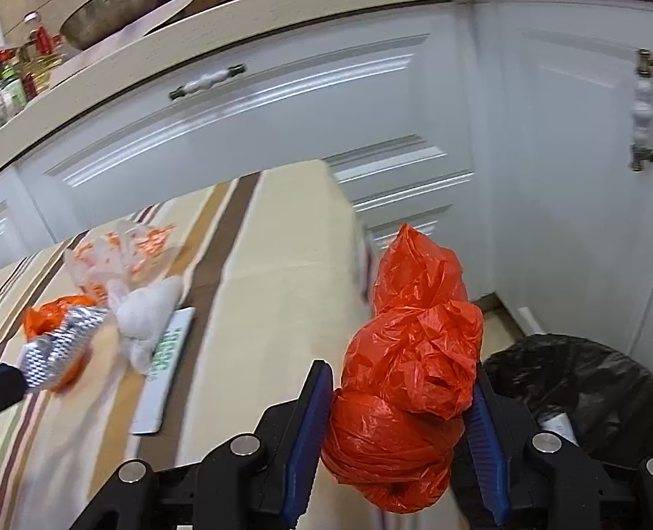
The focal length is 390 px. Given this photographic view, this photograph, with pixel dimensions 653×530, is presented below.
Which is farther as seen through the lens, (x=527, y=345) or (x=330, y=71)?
(x=330, y=71)

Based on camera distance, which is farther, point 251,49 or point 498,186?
point 498,186

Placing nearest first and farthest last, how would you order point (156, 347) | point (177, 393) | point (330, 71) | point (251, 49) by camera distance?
1. point (177, 393)
2. point (156, 347)
3. point (251, 49)
4. point (330, 71)

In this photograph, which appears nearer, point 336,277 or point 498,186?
point 336,277

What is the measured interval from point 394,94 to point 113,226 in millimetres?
459

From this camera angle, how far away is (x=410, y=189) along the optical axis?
0.669 meters

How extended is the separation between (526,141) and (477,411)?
544mm

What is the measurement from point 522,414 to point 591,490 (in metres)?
0.030

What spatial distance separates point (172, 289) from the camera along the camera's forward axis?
251 millimetres

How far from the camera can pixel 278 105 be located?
1.825 feet

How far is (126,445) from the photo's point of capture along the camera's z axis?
0.580 feet

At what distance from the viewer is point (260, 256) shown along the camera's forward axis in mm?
289

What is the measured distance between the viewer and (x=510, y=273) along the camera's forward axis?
725mm

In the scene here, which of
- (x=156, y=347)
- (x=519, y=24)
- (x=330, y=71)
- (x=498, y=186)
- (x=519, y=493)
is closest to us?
(x=519, y=493)

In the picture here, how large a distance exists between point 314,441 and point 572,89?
46.5 centimetres

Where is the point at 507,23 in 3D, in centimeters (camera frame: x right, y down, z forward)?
(24.0, -35.0, 43.3)

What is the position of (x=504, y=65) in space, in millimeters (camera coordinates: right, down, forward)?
(255, -306, 488)

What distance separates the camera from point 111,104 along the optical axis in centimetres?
50.0

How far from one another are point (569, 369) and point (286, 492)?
1.460 ft

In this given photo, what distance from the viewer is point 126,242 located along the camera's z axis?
295 mm

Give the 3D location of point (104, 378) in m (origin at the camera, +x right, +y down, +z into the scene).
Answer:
(-0.153, 0.074, 0.226)

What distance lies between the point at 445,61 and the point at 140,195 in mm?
538

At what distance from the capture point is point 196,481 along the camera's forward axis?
0.236ft
